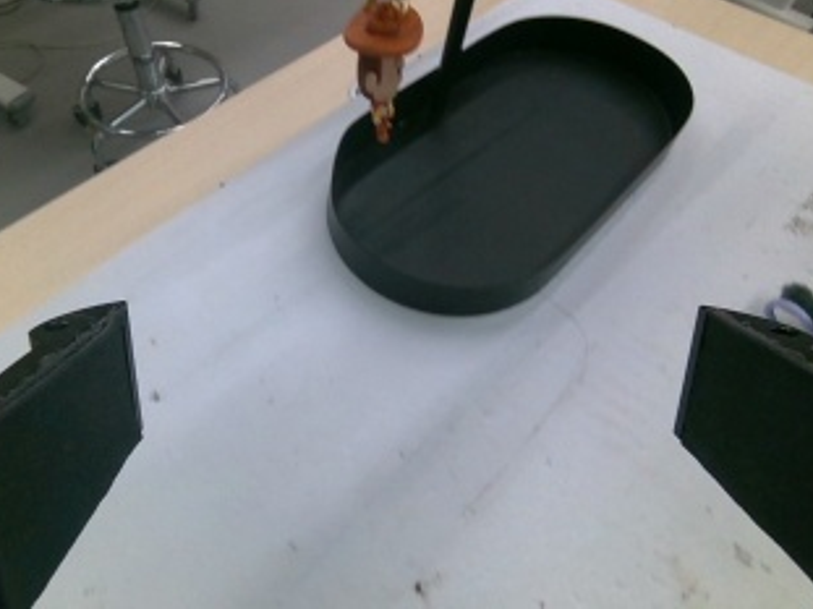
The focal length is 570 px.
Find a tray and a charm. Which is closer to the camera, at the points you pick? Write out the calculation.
Tray: at (545, 118), depth ≈ 42.2 cm
Charm: at (382, 35), depth ≈ 26.3 cm
Compare the depths: 26.3 < 42.2
Closer to the camera: charm
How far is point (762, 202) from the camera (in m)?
0.390
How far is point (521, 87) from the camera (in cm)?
44.0
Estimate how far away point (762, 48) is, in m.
0.516
